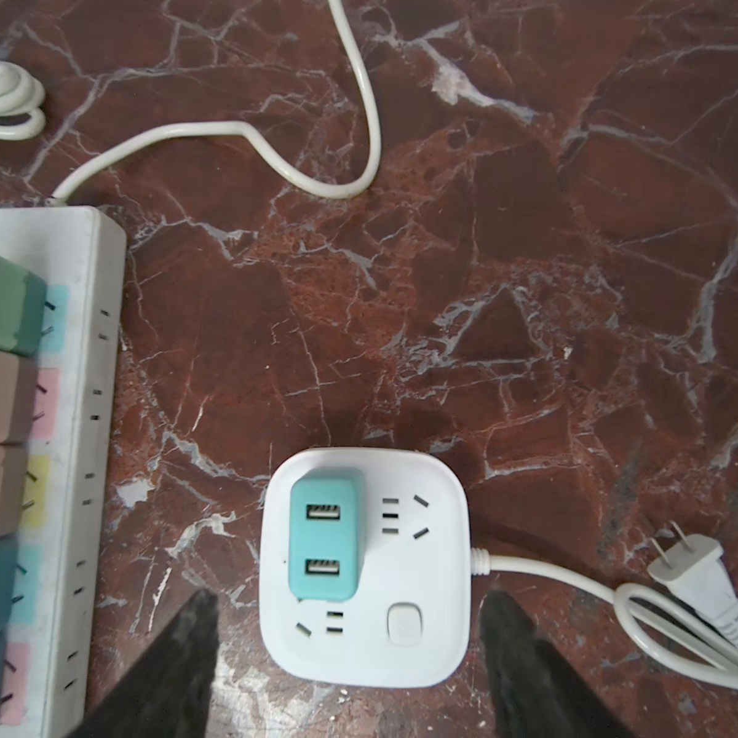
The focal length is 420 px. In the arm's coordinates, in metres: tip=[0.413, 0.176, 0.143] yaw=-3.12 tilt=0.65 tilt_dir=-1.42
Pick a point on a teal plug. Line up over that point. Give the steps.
Teal plug: pixel (325, 540)
Spot straight below the gripper: (355, 549)
Gap right in the image ~ -0.012 m
Gap up in the image ~ 0.003 m
Image right, in the arm's axes = (cos(yaw), sin(yaw)) = (cos(-3.12), sin(-3.12)) = (-1.000, -0.022)
Image up, in the arm's axes = (-sin(yaw), cos(yaw)) = (0.022, -1.000)
Move = gap right * image right + gap up * image up = -0.012 * (-1.000, -0.022) + 0.003 * (0.022, -1.000) = (0.012, -0.003) m
New position = tip + move = (0.413, 0.176) + (0.012, -0.003) = (0.425, 0.173) m
Length of the move = sqrt(0.012**2 + (-0.003)**2) = 0.012 m
Already lined up (within 0.02 m)? 0.012 < 0.02, so yes
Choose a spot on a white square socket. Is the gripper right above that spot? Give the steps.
White square socket: pixel (408, 639)
Spot straight below the gripper: (355, 549)
Gap right in the image ~ 0.020 m
Gap up in the image ~ -0.046 m
Image right, in the arm's axes = (cos(yaw), sin(yaw)) = (cos(-3.12), sin(-3.12)) = (-1.000, -0.022)
Image up, in the arm's axes = (-sin(yaw), cos(yaw)) = (0.022, -1.000)
Move = gap right * image right + gap up * image up = 0.020 * (-1.000, -0.022) + (-0.046) * (0.022, -1.000) = (-0.021, 0.046) m
New position = tip + move = (0.413, 0.176) + (-0.021, 0.046) = (0.392, 0.222) m
Length of the move = sqrt((-0.021)**2 + 0.046**2) = 0.051 m
Lined up (within 0.02 m)? 0.051 >= 0.02, so no
